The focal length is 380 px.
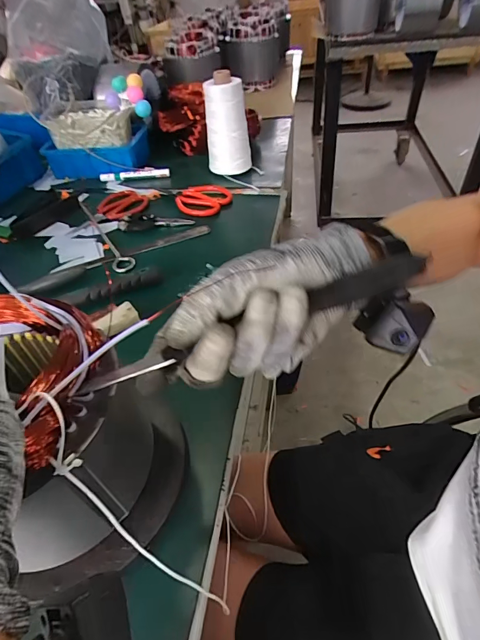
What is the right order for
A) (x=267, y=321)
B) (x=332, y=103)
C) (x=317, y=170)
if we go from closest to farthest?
(x=267, y=321) < (x=332, y=103) < (x=317, y=170)

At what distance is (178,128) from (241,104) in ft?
0.688

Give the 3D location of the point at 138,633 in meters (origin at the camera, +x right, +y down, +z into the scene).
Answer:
(-0.072, 0.221, 0.267)

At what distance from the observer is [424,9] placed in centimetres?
118.9

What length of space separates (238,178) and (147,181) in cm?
18.8

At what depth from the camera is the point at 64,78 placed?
739 millimetres

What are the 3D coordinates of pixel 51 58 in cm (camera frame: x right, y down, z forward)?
(-37.8, -52.6, 76.2)

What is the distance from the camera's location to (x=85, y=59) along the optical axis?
0.772 m

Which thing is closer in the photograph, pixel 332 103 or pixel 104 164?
pixel 104 164

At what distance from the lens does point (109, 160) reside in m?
0.746

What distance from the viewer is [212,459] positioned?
445mm

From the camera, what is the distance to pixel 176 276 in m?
0.531

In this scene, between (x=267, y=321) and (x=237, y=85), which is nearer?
(x=267, y=321)

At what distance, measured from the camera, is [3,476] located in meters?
0.149

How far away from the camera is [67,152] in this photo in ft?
2.402

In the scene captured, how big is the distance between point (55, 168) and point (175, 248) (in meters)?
0.364

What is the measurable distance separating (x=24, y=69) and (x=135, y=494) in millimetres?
849

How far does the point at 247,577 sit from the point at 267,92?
1.198m

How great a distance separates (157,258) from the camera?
60.9 centimetres

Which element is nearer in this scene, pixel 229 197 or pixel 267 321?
pixel 267 321

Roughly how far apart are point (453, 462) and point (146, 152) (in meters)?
0.769

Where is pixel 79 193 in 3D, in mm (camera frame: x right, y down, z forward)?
(-312, -247, 738)

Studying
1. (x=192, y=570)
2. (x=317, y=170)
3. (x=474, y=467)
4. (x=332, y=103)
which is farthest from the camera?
(x=317, y=170)
